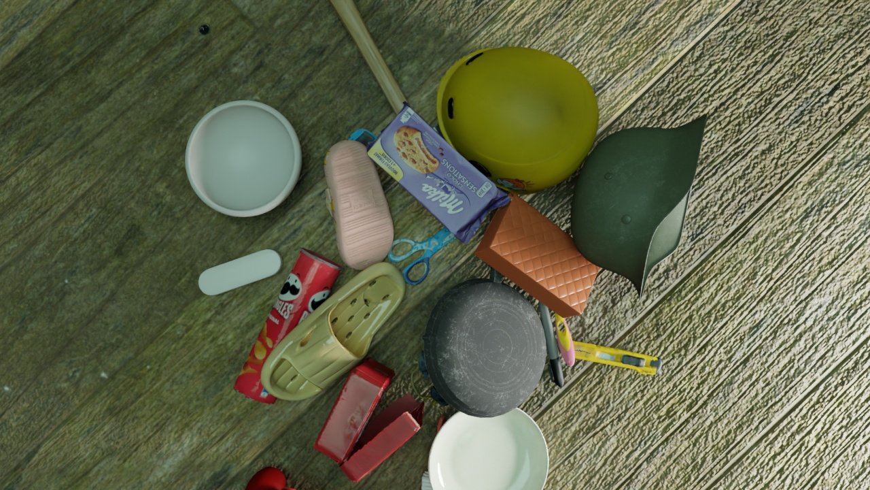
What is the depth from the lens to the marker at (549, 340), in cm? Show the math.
Edges: (544, 305), (560, 387)
Physical span across the view ~ 12.9 cm
Span in pixels = sqrt((560 - 544)**2 + (387 - 305)**2) = 84 px
Focal length ~ 620 px
Depth = focal length * physical span / span in pixels = 620 * 12.9 / 84 = 95.2 cm
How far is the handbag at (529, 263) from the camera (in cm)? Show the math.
Edges: (489, 222), (588, 296)
Physical span across the view ~ 18.2 cm
Span in pixels = sqrt((588 - 489)**2 + (296 - 222)**2) = 124 px
Depth = focal length * physical span / span in pixels = 620 * 18.2 / 124 = 91.0 cm
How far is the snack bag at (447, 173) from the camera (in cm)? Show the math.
Edges: (384, 128), (484, 218)
Physical span across the view ~ 19.5 cm
Span in pixels = sqrt((484 - 384)**2 + (218 - 128)**2) = 135 px
Depth = focal length * physical span / span in pixels = 620 * 19.5 / 135 = 89.6 cm
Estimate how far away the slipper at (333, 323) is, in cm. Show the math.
Edges: (268, 393), (402, 276)
Physical span across the view ~ 26.1 cm
Span in pixels = sqrt((402 - 268)**2 + (393 - 276)**2) = 178 px
Depth = focal length * physical span / span in pixels = 620 * 26.1 / 178 = 90.9 cm
